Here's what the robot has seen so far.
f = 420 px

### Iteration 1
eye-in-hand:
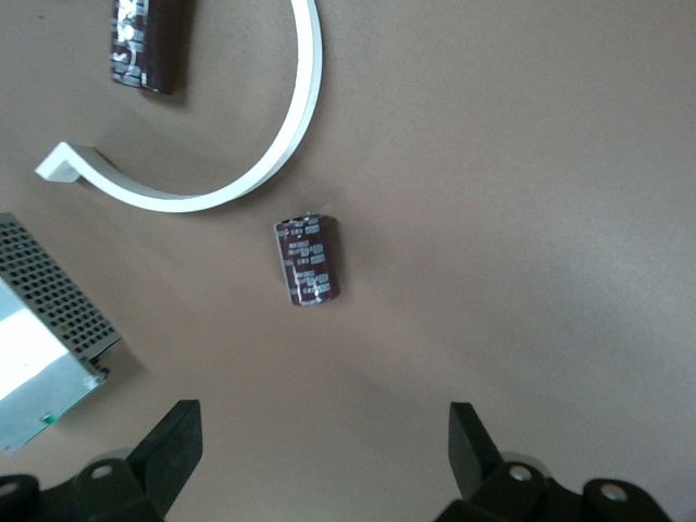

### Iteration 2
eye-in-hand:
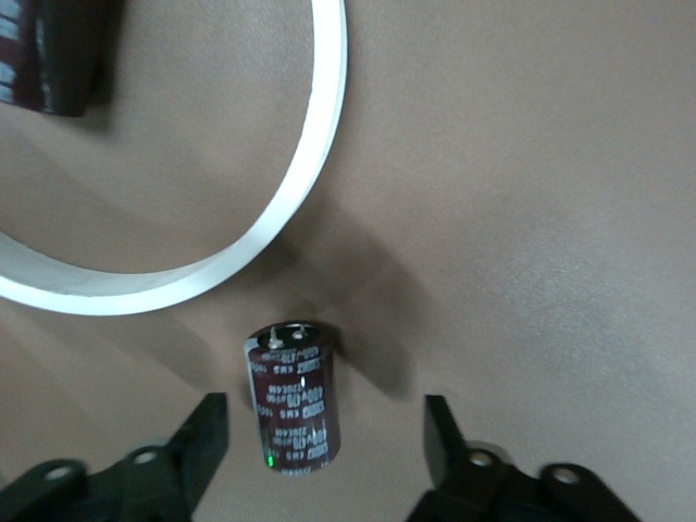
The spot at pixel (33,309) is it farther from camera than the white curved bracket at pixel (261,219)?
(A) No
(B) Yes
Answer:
B
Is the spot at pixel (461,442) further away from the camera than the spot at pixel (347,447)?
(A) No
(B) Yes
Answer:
A
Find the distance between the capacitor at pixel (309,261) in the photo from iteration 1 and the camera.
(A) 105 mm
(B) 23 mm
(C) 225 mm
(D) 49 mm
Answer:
C
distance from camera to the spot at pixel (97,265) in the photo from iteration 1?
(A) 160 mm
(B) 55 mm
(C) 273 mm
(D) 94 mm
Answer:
C
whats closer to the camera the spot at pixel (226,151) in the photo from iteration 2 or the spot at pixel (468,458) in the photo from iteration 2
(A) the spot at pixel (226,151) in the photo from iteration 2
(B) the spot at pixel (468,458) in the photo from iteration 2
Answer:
B
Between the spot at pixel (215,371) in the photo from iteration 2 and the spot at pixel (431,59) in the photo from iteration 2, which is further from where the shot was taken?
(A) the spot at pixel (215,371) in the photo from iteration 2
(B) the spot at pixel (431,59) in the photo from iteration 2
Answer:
A
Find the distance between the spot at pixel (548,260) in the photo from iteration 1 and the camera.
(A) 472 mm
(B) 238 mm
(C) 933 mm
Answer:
B
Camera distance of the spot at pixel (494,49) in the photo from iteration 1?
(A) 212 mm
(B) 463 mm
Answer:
A
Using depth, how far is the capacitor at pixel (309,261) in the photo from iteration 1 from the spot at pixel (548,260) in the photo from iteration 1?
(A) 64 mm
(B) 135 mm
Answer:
B
